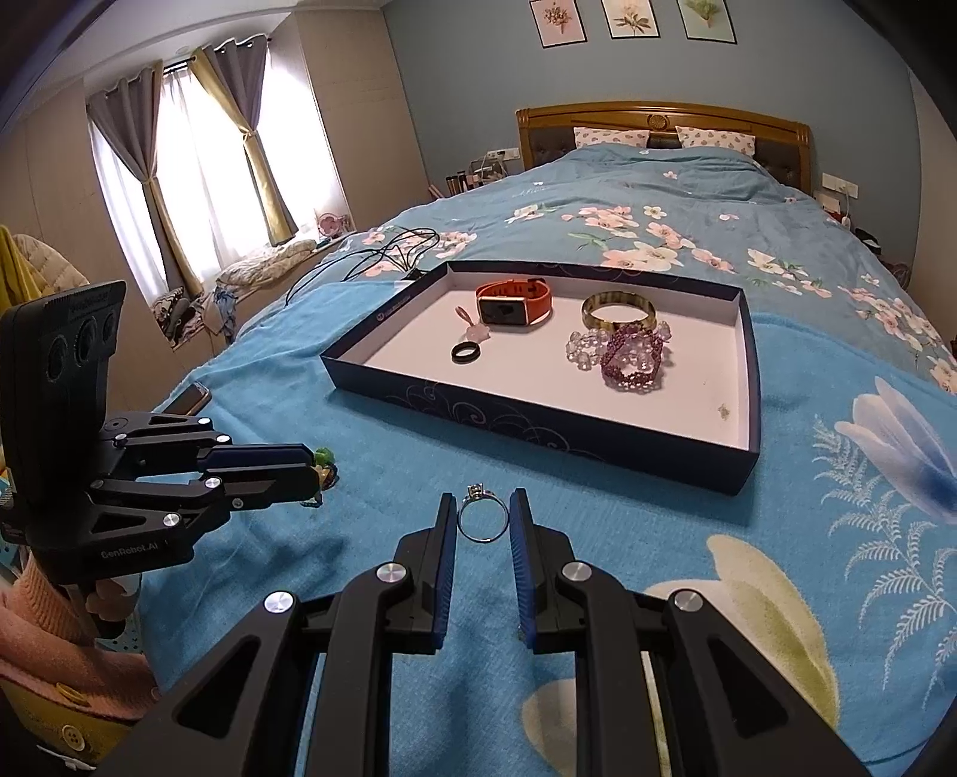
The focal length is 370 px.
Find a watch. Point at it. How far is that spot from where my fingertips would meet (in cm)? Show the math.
Where the fingertips would meet: at (483, 515), depth: about 12.9 cm
Watch: at (513, 303), depth: about 28.3 cm
Forward = object depth - fingertip depth = 28.3 - 12.9 = 15.4 cm
Right of the fingertips: about 2.5 cm
Down from the fingertips: about -12.5 cm
Distance = sqrt(forward^2 + right^2 + down^2) = sqrt(15.4^2 + 2.5^2 + (-12.5)^2) = 20.0 cm
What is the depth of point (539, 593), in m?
0.075
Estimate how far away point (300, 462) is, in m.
0.165
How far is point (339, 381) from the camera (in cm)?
27.7
